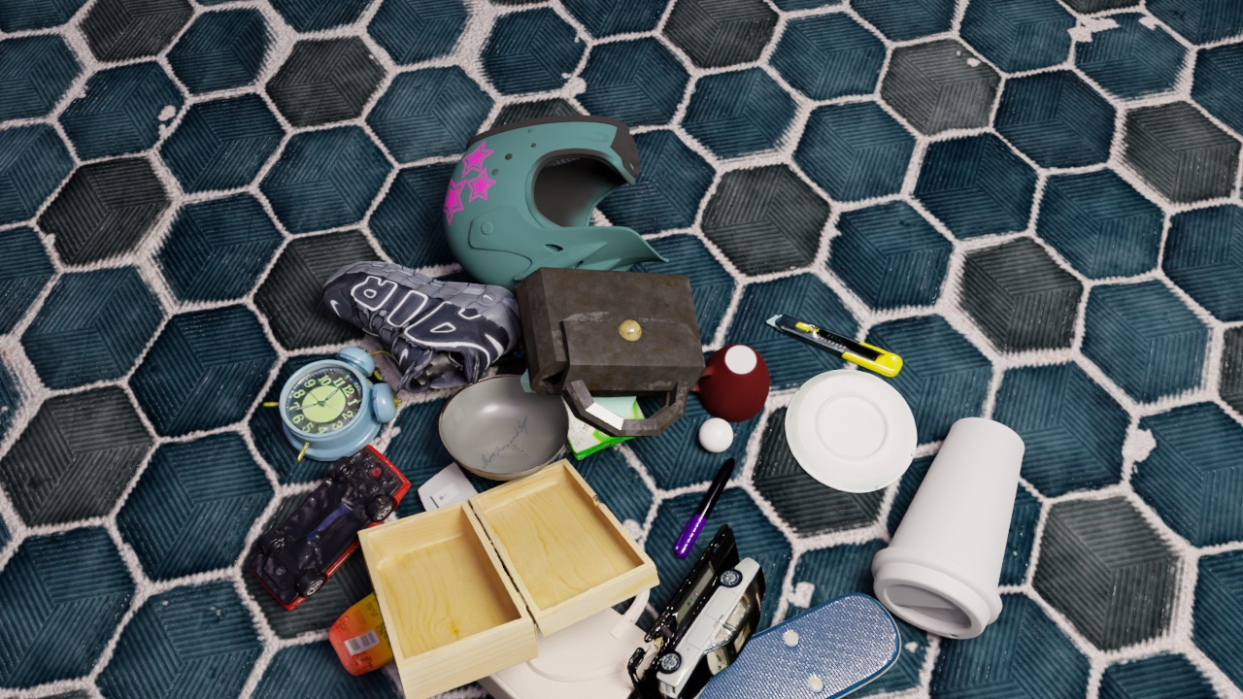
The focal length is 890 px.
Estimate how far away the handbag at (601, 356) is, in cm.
97.5
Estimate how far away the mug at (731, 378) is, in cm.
104.9
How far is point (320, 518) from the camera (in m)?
0.967
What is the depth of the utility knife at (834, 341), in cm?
110.6
